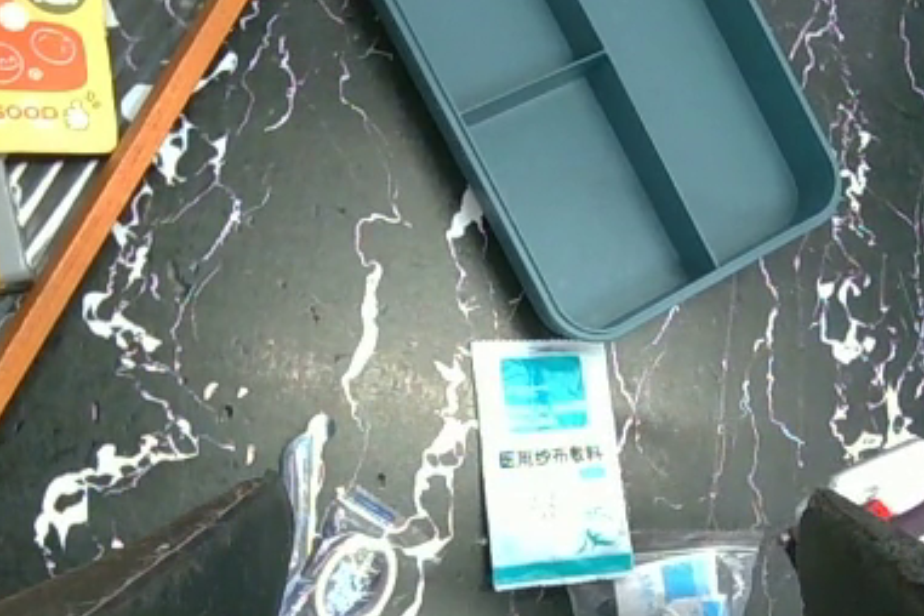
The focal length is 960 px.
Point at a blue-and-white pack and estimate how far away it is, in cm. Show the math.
Pixel: (554, 495)
Edges: (539, 344), (564, 582)
Apparent size = √((564 − 539)² + (582 − 344)²) = 239 px
Physical size ≈ 9.9 cm
Depth = focal length × physical size / apparent size = 960 × 9.9 / 239 = 39.8 cm
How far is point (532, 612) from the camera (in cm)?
39.2
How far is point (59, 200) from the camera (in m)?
0.343
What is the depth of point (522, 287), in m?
0.403
